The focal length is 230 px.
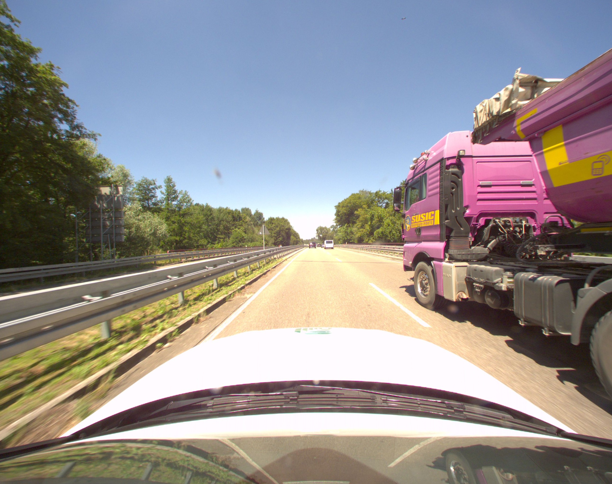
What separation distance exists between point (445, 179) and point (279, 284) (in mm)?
5623

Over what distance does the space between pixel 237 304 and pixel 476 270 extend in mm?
4910

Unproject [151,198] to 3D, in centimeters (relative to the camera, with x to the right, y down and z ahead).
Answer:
(-3609, -943, 5208)

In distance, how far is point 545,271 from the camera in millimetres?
2729

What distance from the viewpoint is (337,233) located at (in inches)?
2444

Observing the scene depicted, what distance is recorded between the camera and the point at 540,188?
3.55 metres

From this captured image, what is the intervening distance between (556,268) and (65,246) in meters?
20.9

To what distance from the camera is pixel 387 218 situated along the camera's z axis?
150 feet

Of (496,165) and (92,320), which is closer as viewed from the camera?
(92,320)

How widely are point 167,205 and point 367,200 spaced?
46.3 meters

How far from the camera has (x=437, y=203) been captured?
4614 mm

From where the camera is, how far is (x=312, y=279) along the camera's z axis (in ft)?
28.7

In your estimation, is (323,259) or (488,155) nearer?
(488,155)

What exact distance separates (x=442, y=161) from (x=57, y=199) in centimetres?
2830

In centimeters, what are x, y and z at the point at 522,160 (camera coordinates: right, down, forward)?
(331, -123, 357)

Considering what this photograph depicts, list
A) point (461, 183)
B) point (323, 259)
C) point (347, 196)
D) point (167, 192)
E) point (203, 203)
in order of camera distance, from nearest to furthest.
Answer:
1. point (461, 183)
2. point (323, 259)
3. point (167, 192)
4. point (347, 196)
5. point (203, 203)

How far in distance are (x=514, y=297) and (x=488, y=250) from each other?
727mm

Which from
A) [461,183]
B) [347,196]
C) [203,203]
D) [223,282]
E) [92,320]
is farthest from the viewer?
[203,203]

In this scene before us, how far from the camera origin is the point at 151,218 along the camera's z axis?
29433 mm

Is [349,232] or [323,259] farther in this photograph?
[349,232]

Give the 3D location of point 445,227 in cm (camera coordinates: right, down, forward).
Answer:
(257, -24, 434)

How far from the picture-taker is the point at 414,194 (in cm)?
532

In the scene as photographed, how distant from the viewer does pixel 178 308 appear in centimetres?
478
